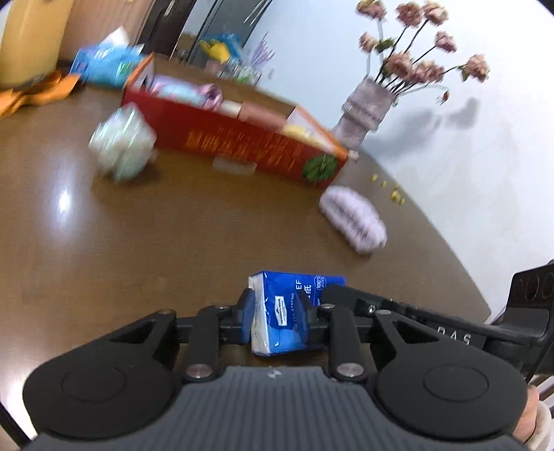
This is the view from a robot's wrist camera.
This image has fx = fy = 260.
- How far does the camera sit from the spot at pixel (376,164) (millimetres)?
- About 836 millimetres.
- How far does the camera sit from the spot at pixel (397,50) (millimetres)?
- About 812 millimetres.
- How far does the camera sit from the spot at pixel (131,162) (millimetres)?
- About 202 millimetres.
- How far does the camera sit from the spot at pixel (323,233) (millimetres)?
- About 322 millimetres.
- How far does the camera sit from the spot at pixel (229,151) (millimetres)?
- About 313 millimetres.
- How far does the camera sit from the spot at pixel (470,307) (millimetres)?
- About 430 millimetres.
